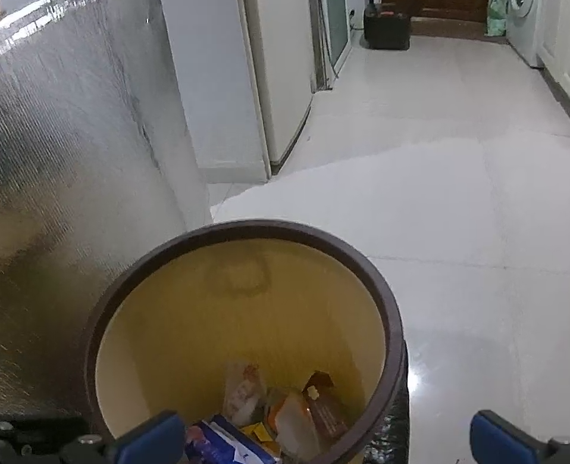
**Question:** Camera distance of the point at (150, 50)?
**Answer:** Estimated at 0.509 meters.

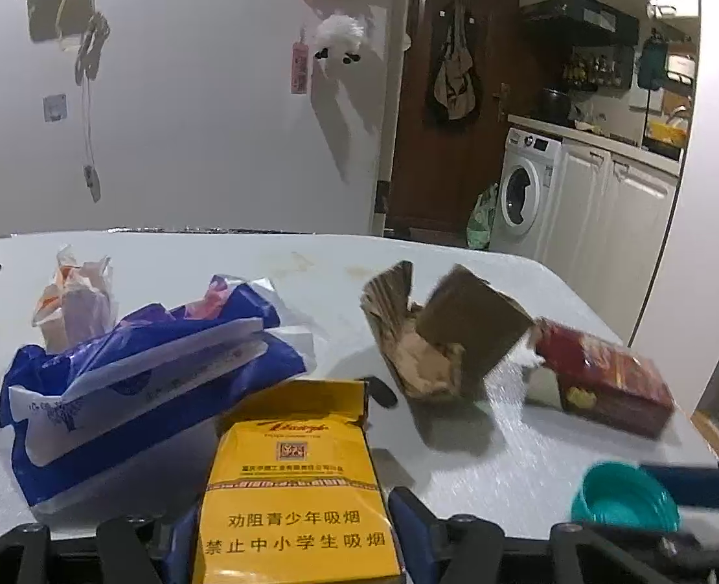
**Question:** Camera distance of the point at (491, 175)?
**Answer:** Estimated at 3.024 meters.

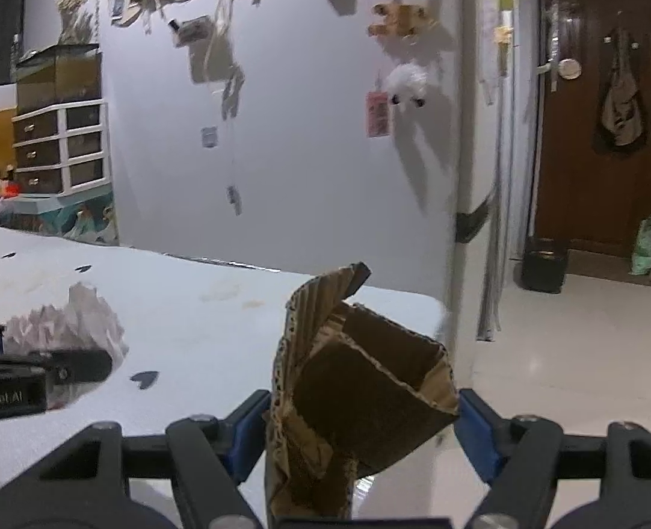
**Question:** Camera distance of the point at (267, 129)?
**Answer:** Estimated at 1.082 meters.

